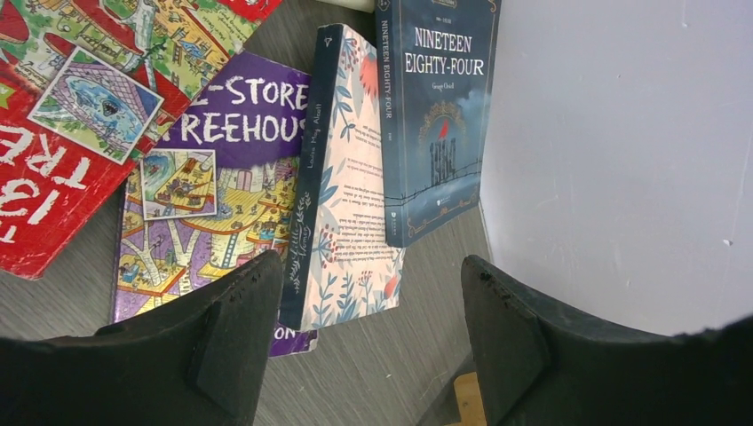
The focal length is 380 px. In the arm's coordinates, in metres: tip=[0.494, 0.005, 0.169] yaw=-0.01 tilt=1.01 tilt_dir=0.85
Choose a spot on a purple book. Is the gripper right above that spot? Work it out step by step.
Purple book: pixel (210, 185)
Spot straight below the gripper: (226, 220)
Gap right in the picture ≈ -0.007 m
Gap up in the picture ≈ 0.021 m
Picture right, in the arm's axes = (cos(yaw), sin(yaw)) = (cos(-0.01), sin(-0.01)) = (1.000, -0.010)
Picture up, in the arm's axes = (-sin(yaw), cos(yaw)) = (0.010, 1.000)
Move = gap right × picture right + gap up × picture up = -0.007 × (1.000, -0.010) + 0.021 × (0.010, 1.000) = (-0.007, 0.021) m
Target = tip + move = (0.494, 0.005) + (-0.007, 0.021) = (0.487, 0.026) m
Length of the move = √((-0.007)² + 0.021²) = 0.022 m
Lined up (within 0.02 m)? 0.022 ≥ 0.02, so no
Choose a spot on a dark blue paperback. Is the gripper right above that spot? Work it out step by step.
Dark blue paperback: pixel (438, 33)
Spot straight below the gripper: (226, 220)
Gap right in the picture ≈ 0.170 m
Gap up in the picture ≈ 0.135 m
Picture right, in the arm's axes = (cos(yaw), sin(yaw)) = (cos(-0.01), sin(-0.01)) = (1.000, -0.010)
Picture up, in the arm's axes = (-sin(yaw), cos(yaw)) = (0.010, 1.000)
Move = gap right × picture right + gap up × picture up = 0.170 × (1.000, -0.010) + 0.135 × (0.010, 1.000) = (0.171, 0.133) m
Target = tip + move = (0.494, 0.005) + (0.171, 0.133) = (0.665, 0.138) m
Length of the move = √(0.171² + 0.133²) = 0.217 m
Lined up (within 0.02 m)? 0.217 ≥ 0.02, so no
